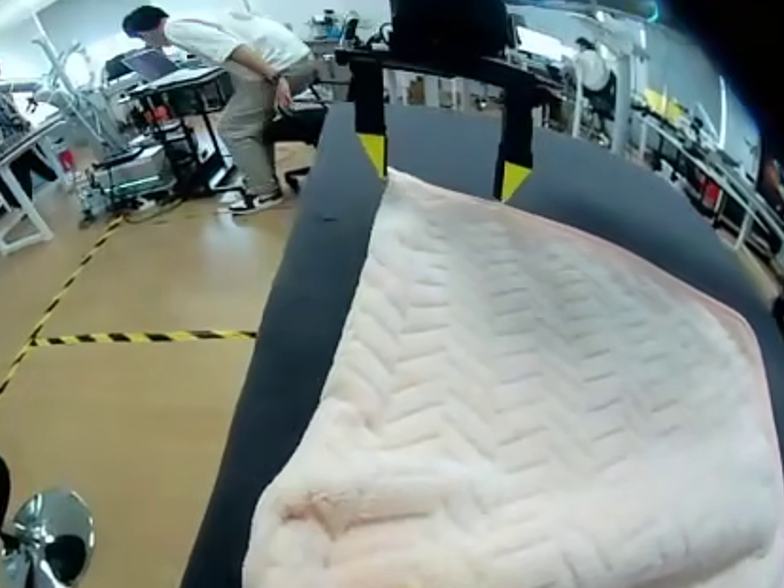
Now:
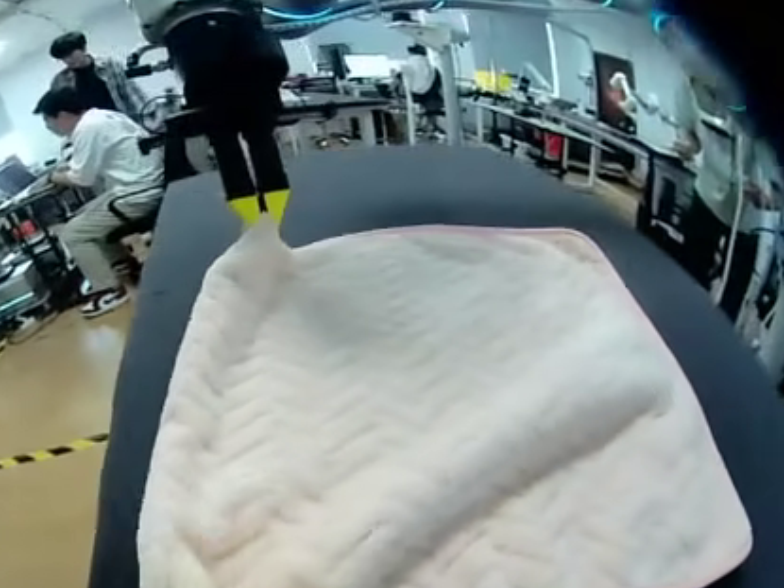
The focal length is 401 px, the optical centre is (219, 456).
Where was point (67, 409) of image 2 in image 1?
[173, 297]
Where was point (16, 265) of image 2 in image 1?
[144, 147]
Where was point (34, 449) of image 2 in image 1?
[132, 330]
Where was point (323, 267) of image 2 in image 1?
[508, 253]
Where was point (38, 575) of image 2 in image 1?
[108, 456]
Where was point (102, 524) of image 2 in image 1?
[228, 473]
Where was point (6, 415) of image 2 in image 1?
[110, 290]
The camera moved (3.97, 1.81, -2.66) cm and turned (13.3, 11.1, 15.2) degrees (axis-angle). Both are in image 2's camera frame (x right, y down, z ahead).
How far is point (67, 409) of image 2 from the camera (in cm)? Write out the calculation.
In image 1: (173, 297)
Lens distortion: too large to triangulate
Estimated depth: about 158.2 cm
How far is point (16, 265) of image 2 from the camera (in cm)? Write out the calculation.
In image 1: (144, 147)
Lens distortion: too large to triangulate
Estimated depth: about 211.2 cm
